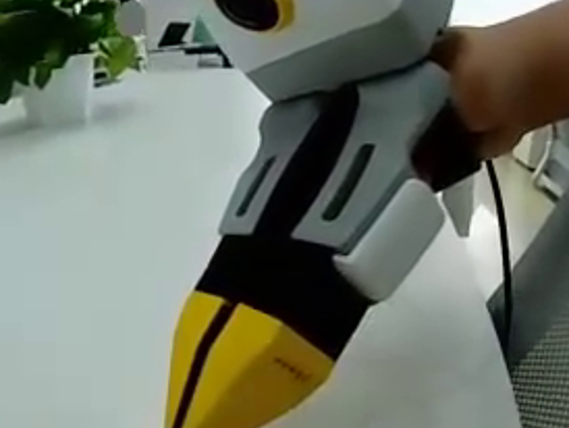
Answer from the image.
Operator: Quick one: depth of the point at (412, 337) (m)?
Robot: approx. 0.220 metres
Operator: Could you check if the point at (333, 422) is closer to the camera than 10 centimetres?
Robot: nope
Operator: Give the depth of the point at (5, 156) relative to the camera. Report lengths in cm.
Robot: approx. 53.7 centimetres
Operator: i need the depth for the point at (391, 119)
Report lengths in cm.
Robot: approx. 12.4 centimetres
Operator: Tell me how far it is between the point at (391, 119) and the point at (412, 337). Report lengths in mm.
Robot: approx. 137 millimetres
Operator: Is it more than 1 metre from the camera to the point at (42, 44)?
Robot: nope
